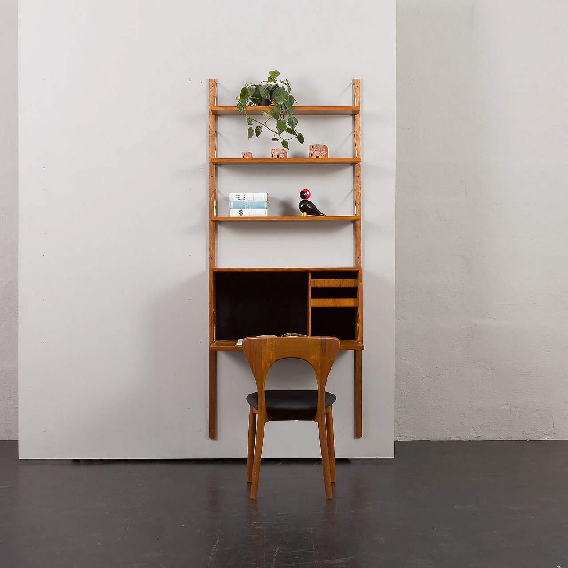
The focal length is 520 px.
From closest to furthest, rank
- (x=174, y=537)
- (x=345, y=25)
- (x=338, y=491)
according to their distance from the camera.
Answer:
(x=174, y=537) < (x=338, y=491) < (x=345, y=25)

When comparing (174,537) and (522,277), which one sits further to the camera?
(522,277)

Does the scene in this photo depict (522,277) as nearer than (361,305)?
No

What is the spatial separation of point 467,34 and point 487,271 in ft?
5.84

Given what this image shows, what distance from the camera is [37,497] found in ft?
9.14

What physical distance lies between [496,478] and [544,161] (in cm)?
234

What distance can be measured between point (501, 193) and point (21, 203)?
340 centimetres

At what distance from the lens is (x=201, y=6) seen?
3385 millimetres

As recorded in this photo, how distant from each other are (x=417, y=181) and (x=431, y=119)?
0.48 m

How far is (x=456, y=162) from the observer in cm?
388

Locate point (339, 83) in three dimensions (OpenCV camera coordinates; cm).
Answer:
(36, -132, 340)

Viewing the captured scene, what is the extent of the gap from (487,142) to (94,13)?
9.50 ft

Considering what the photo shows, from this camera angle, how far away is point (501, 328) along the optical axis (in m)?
3.88

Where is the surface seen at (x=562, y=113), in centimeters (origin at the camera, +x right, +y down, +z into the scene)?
(209, -128, 387)

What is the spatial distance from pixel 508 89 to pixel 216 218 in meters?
2.43

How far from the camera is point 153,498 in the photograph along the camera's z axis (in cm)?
277

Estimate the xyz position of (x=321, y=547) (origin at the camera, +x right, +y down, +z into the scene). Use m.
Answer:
(0.16, 1.14, 2.22)

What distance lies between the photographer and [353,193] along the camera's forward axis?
11.2 feet

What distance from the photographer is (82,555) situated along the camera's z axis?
7.11 ft

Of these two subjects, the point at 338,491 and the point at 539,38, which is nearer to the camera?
the point at 338,491

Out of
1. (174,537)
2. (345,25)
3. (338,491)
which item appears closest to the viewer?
(174,537)

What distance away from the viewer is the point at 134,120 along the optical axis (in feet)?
11.1

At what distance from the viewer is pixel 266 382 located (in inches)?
135
